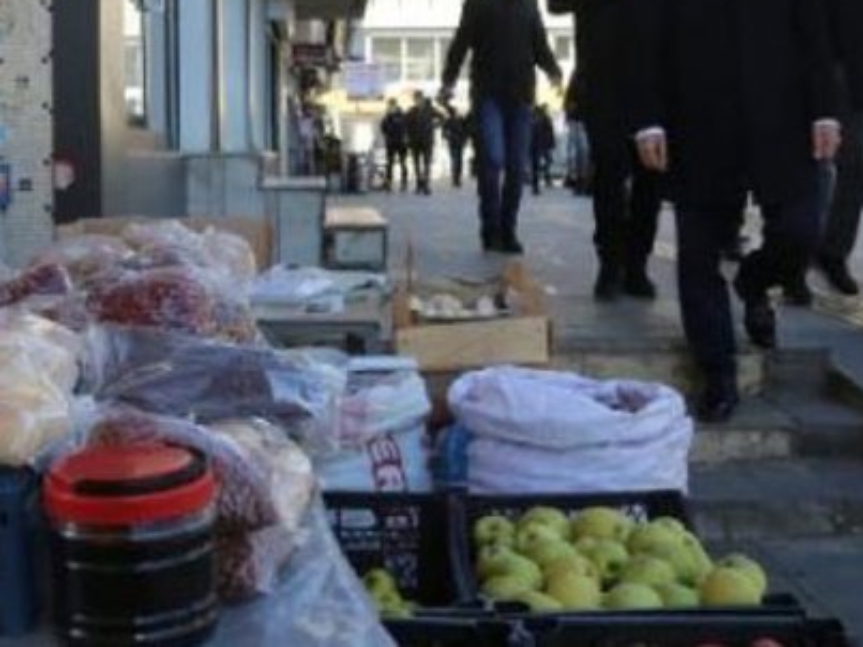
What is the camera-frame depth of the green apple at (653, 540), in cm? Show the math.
Opposite edges: (628, 539), (681, 538)
Actual span across the line of sight ≈ 11.0 cm
Apparent span = √((681 - 628)² + (539 - 538)²) = 53 px
Focal length ≈ 1680 px
Depth = focal length · actual span / apparent span = 1680 · 11.0 / 53 = 348.7 cm
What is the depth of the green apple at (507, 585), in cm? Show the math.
Opposite edges: (482, 590), (540, 584)
Actual span across the line of sight ≈ 11.1 cm
Apparent span = √((540 - 482)² + (590 - 584)²) = 58 px
Depth = focal length · actual span / apparent span = 1680 · 11.1 / 58 = 321.5 cm
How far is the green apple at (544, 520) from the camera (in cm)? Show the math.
Opposite edges: (519, 519), (569, 528)
Actual span across the line of sight ≈ 11.1 cm
Apparent span = √((569 - 519)² + (528 - 519)²) = 51 px
Depth = focal length · actual span / apparent span = 1680 · 11.1 / 51 = 365.6 cm
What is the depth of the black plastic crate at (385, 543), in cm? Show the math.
Opposite edges: (330, 526), (451, 526)
Actual span across the line of sight ≈ 25.3 cm
Apparent span = 451 - 330 = 121 px
Depth = focal length · actual span / apparent span = 1680 · 25.3 / 121 = 351.3 cm
